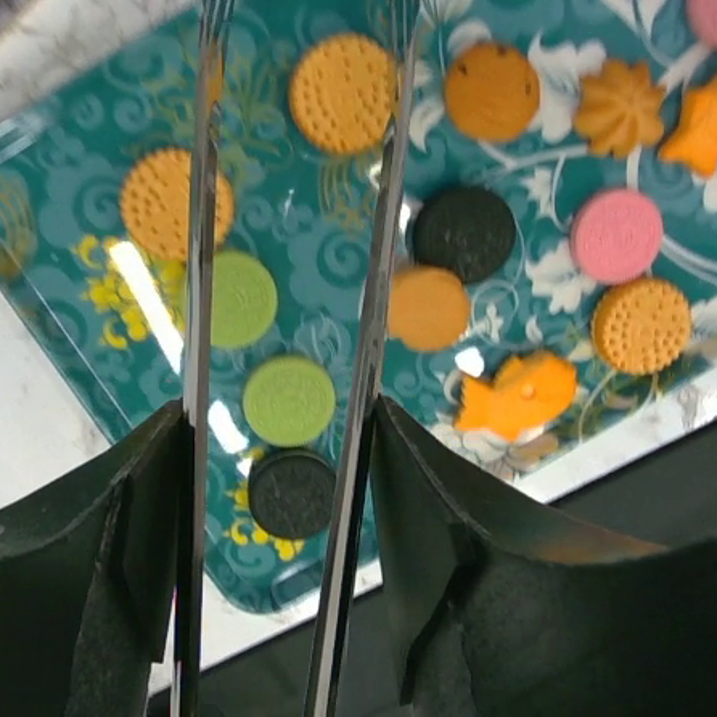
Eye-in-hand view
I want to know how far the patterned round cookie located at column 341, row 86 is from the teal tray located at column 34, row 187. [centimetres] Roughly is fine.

Just about 14 cm.

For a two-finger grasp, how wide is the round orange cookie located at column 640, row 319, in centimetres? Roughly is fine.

About 5 cm across.

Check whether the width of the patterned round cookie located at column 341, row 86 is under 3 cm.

no

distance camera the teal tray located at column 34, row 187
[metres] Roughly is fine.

The teal tray located at column 34, row 187 sits about 0.28 m away.

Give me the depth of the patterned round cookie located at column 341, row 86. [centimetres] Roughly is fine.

Roughly 27 cm.

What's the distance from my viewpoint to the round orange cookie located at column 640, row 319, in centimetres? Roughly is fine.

Somewhere near 30 cm.

